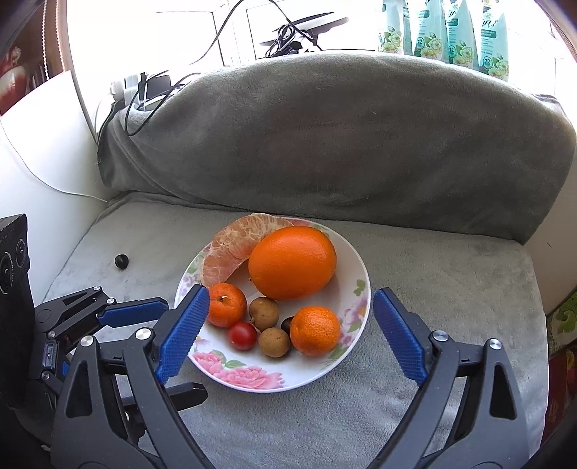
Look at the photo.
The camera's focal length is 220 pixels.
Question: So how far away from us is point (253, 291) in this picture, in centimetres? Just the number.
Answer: 21.7

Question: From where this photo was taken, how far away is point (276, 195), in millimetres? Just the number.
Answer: 282

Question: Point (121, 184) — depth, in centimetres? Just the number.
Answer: 38.6

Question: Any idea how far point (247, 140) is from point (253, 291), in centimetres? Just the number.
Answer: 15.9

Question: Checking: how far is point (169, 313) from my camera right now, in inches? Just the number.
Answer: 3.3

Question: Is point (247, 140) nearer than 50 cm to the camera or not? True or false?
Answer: True

